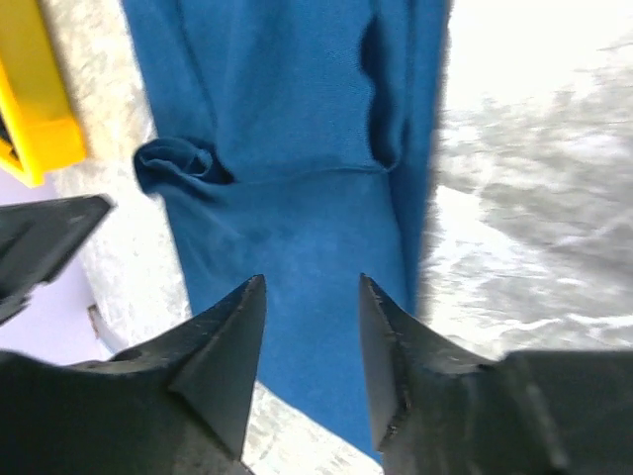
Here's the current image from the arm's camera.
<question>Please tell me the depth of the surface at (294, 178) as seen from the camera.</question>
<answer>8.1in.</answer>
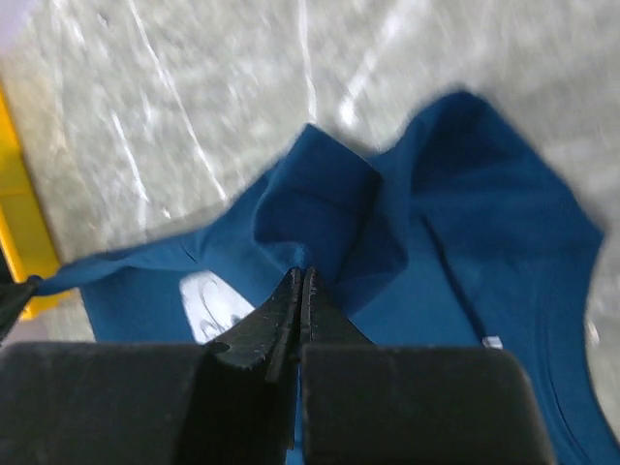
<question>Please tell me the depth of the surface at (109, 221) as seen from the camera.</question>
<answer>18.3in.</answer>
